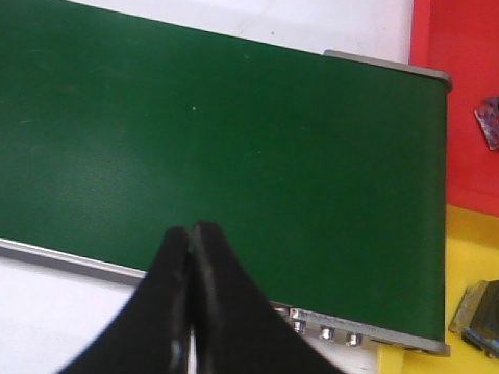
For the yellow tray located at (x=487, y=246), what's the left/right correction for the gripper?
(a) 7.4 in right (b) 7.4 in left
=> (a)
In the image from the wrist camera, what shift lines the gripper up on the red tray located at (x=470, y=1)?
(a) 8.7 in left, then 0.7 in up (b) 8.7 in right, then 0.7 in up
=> (b)
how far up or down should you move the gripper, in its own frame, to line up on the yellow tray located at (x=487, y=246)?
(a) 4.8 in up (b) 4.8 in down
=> (b)
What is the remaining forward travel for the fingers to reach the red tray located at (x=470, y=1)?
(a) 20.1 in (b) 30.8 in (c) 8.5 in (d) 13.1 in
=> (d)
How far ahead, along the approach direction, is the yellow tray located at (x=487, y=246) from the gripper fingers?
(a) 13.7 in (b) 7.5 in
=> (b)
